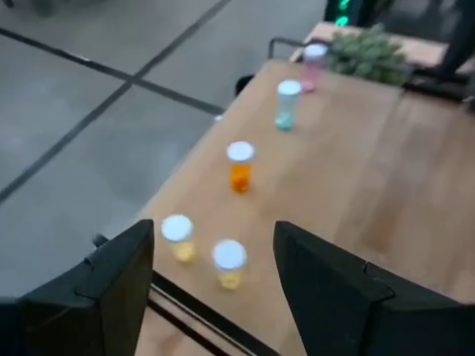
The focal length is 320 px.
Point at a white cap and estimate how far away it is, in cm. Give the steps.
Position in the image: (230, 252)
Endpoints: (213, 255), (245, 255)
Apparent size = 245 - 213 = 32 px
Physical size ~ 2.7 cm
Distance = focal length * physical size / apparent size = 320 * 2.7 / 32 = 27.0 cm
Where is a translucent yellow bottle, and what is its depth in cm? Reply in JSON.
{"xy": [176, 227], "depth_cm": 28.6}
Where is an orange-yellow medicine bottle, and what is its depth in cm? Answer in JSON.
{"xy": [240, 151], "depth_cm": 32.8}
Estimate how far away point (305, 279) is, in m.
0.084
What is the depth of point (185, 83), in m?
2.064
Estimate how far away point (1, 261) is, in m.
1.473
